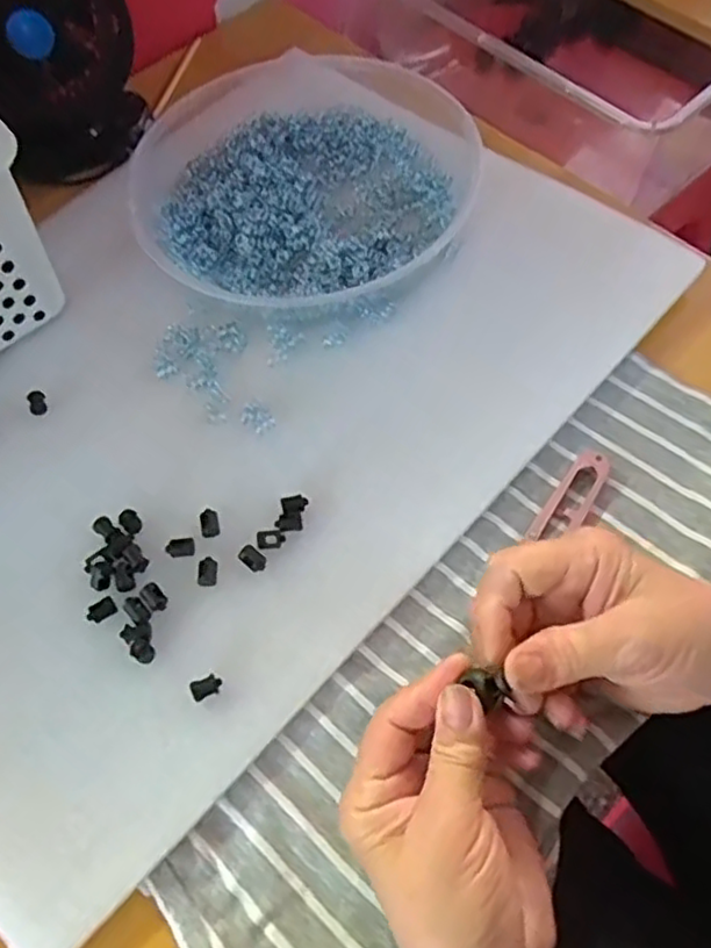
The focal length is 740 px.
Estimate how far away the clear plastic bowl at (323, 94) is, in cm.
49.7
